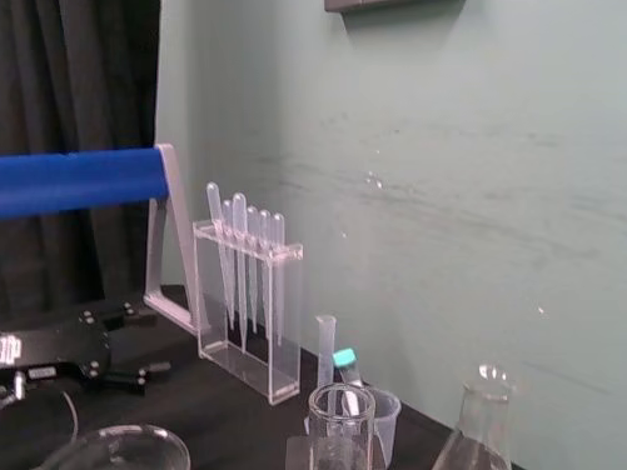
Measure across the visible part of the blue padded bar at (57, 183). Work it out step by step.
True span ≈ 7.1 cm
Edges: (55, 154), (59, 212)
Span in the image = sqrt((59 - 55)^2 + (212 - 154)^2) = 58 px
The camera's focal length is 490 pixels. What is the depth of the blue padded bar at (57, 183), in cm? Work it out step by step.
Distance = focal length * true span / span in the image = 490 * 7.1 / 58 = 60.0 cm
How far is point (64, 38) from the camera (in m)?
0.931
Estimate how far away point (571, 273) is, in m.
0.675
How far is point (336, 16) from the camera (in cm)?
89.4
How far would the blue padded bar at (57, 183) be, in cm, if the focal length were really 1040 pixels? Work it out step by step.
Distance = focal length * true span / span in the image = 1040 * 7.1 / 58 = 127.3 cm
